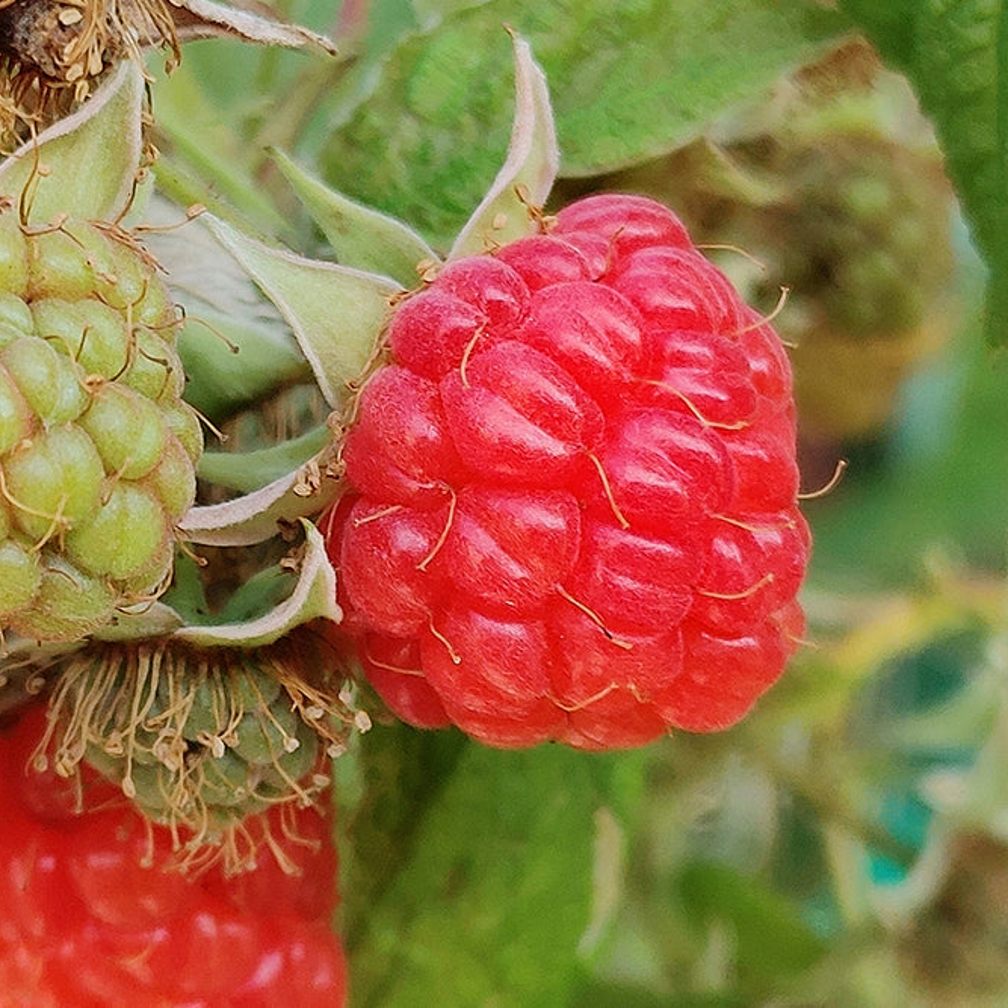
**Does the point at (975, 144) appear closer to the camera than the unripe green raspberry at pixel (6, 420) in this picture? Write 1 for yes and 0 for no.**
0

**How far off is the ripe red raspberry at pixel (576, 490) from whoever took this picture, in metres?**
Approx. 0.108 m.

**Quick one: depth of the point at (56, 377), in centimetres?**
Approx. 9.7 cm.

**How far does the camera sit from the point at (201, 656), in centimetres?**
Approx. 11.4 cm.

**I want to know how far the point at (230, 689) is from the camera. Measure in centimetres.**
Approx. 11.4 cm.

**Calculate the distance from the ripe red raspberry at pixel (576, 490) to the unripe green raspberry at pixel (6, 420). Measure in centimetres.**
Approx. 2.5 cm.

